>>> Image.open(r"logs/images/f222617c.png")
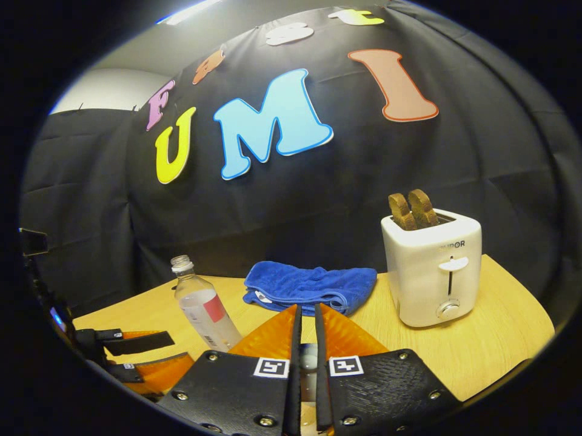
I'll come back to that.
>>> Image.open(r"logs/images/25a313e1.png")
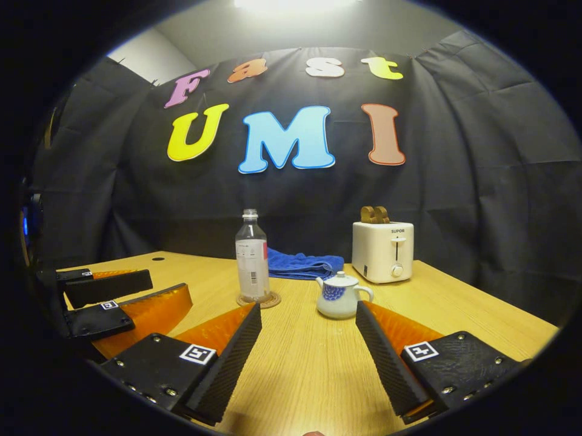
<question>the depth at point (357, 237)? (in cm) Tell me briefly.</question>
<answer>Relative to the camera, point (357, 237) sits at a depth of 51.8 centimetres.</answer>
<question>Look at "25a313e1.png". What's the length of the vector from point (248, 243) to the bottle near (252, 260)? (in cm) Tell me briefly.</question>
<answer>Going straight from point (248, 243) to the bottle near (252, 260) covers 3.5 centimetres.</answer>
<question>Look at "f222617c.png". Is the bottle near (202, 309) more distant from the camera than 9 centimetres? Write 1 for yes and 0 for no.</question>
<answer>1</answer>
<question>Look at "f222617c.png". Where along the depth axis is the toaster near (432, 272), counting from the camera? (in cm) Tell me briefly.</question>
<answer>Measured from the camera, the toaster near (432, 272) is 16.8 centimetres away.</answer>
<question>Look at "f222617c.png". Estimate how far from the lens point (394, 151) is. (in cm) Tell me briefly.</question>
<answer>In camera coordinates, point (394, 151) has a depth of 37.3 centimetres.</answer>
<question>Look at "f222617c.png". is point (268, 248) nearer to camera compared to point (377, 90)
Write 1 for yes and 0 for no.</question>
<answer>0</answer>
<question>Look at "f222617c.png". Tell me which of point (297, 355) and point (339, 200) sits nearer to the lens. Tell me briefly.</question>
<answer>Point (297, 355) and point (339, 200) differ in depth, and the closer of them is point (297, 355).</answer>
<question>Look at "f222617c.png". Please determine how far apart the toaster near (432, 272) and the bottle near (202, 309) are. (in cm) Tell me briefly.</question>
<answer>The 3D distance between the toaster near (432, 272) and the bottle near (202, 309) comes to 27.6 centimetres.</answer>
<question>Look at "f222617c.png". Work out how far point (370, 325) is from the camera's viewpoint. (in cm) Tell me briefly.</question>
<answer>Along the camera's viewing axis, point (370, 325) is 24.4 centimetres out.</answer>
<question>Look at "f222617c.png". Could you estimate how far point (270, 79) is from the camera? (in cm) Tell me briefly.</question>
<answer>From the lens, point (270, 79) is about 44.8 centimetres away.</answer>
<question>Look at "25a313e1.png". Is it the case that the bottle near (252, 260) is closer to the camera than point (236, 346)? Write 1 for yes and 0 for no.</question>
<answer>0</answer>
